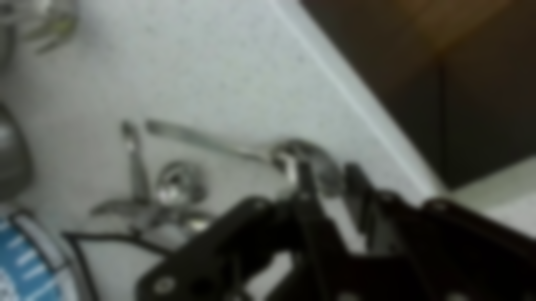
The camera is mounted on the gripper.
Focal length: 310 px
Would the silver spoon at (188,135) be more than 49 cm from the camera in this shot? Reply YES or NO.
NO
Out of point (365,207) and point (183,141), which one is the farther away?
point (183,141)
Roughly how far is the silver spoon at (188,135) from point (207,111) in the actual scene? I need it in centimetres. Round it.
3 cm
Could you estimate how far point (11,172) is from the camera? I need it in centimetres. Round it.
34 cm
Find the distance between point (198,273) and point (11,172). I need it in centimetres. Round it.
37 cm
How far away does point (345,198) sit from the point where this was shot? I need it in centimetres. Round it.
17 cm
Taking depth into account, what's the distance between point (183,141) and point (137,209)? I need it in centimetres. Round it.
9 cm
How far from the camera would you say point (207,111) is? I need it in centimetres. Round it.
21 cm
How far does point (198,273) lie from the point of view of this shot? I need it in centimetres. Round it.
9 cm
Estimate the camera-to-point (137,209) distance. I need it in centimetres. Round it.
27 cm
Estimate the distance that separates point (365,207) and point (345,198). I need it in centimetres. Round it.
3 cm
